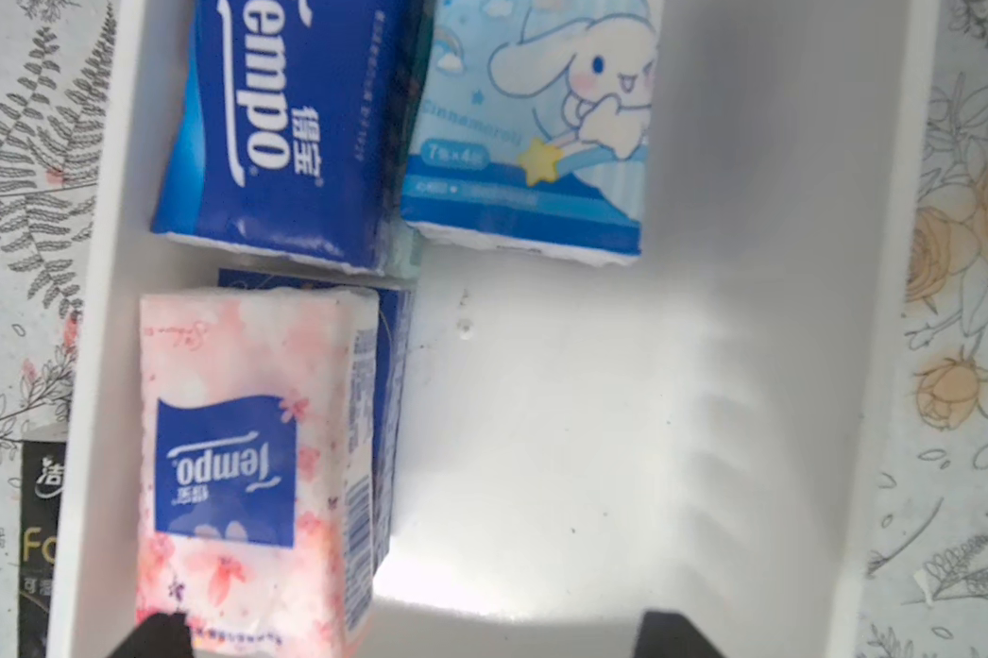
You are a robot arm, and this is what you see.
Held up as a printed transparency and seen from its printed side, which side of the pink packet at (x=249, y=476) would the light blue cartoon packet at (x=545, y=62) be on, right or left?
right
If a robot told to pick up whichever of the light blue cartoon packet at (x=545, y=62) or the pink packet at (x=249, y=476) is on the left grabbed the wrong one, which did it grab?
the light blue cartoon packet
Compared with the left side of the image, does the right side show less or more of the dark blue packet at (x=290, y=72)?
less
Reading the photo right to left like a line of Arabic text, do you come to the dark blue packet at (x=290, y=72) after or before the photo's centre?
after
